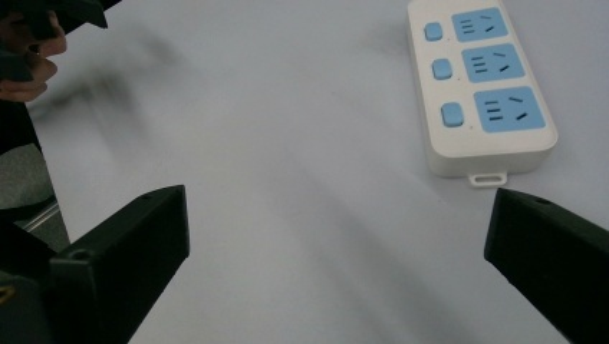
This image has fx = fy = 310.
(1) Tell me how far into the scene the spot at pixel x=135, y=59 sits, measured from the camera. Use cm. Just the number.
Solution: 39.5
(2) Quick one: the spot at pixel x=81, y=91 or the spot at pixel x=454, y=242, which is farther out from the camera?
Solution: spot at pixel x=81, y=91
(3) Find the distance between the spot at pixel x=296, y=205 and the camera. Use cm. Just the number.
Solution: 23.4
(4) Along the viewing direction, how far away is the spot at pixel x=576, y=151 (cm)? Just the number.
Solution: 20.2
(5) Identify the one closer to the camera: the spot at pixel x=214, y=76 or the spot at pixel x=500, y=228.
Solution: spot at pixel x=500, y=228
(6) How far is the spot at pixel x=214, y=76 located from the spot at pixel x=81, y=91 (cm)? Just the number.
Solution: 19.6
